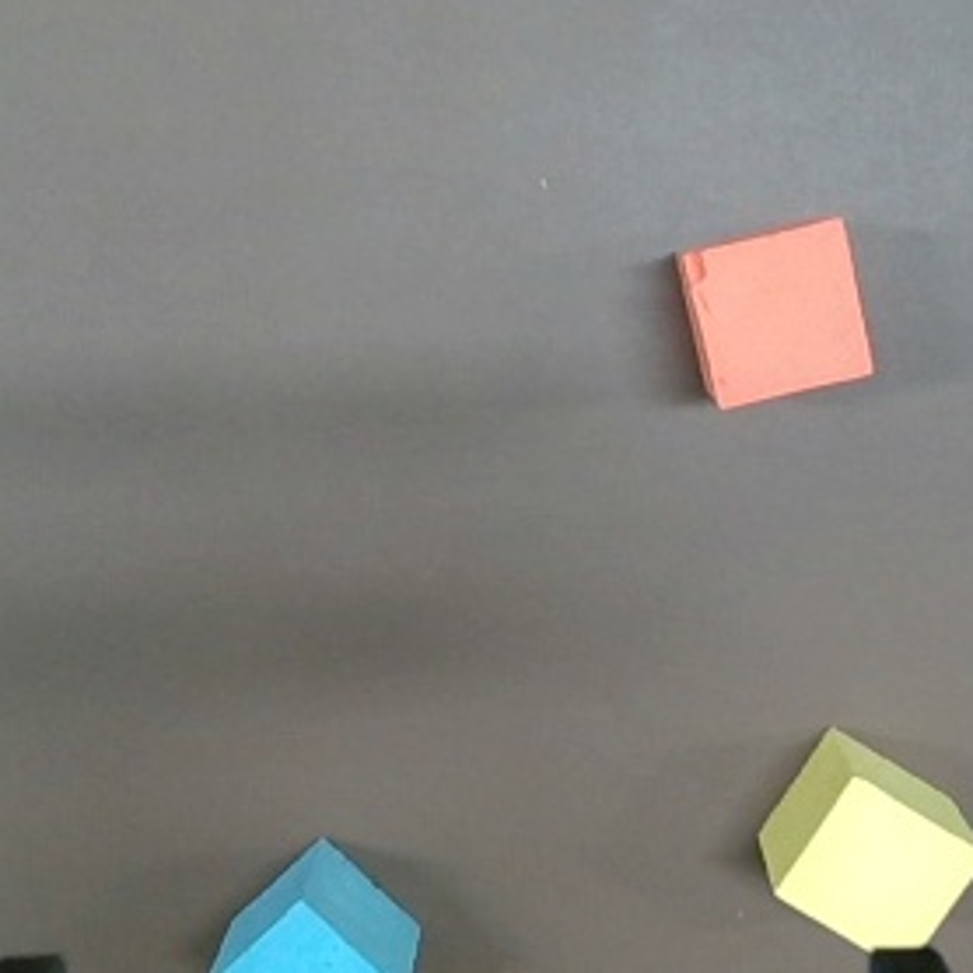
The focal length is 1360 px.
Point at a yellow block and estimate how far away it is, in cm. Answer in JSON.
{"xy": [873, 852], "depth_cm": 53.2}
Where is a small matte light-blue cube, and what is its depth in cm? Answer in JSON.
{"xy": [320, 957], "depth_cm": 54.3}
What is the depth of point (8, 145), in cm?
55.3
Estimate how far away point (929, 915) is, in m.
0.535
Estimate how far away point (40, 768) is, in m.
0.595
